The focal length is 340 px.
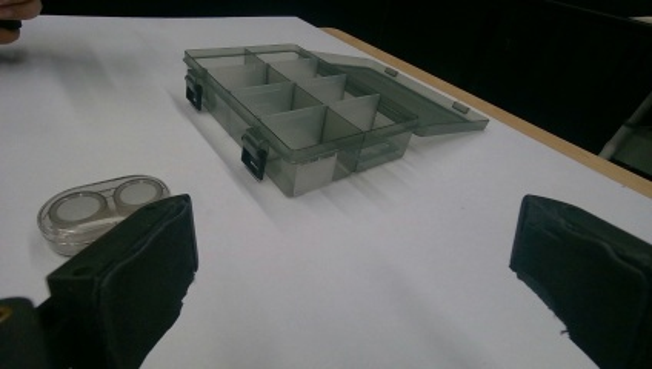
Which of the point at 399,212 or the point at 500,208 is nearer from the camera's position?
the point at 399,212

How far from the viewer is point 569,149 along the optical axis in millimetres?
394

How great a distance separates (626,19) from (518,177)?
1284 millimetres

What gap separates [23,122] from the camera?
0.871 feet

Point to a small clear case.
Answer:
(96, 208)

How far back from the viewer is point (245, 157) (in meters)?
0.254

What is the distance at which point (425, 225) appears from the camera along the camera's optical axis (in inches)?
9.57

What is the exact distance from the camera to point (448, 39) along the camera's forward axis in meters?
1.452

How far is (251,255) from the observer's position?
19.7 cm

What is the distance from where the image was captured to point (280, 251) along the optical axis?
0.203 m

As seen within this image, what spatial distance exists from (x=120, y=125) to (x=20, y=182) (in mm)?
86

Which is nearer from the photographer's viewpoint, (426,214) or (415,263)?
(415,263)

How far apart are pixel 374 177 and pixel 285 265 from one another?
0.389ft

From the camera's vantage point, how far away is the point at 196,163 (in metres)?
0.257

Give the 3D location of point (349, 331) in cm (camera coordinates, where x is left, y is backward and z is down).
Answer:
(-1.2, -17.0, 7.5)

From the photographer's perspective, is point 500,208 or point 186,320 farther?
point 500,208

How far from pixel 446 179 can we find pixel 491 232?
0.213ft

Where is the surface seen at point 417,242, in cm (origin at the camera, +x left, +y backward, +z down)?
(-6.3, -22.8, 4.0)

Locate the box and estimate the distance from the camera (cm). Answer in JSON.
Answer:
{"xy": [308, 116], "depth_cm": 26.9}
